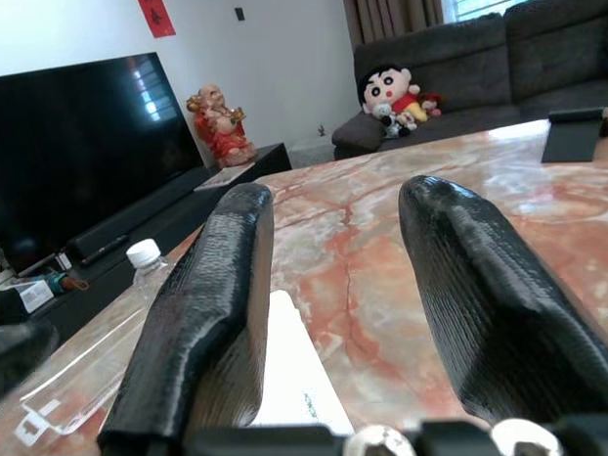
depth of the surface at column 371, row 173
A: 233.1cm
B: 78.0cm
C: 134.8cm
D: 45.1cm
B
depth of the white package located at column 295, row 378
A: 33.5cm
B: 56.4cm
A
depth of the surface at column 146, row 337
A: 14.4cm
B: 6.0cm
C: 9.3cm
B
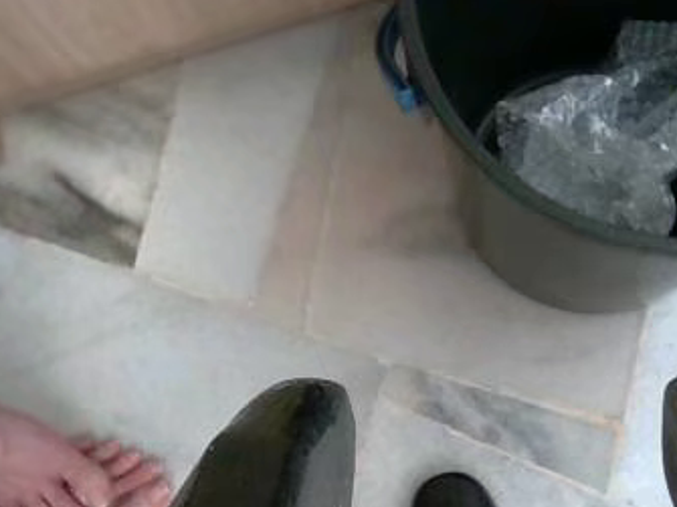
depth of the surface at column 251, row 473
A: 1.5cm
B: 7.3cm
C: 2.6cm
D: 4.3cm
B
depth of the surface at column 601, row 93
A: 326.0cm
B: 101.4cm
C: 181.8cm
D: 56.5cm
D
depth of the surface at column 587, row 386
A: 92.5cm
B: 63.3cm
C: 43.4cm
B
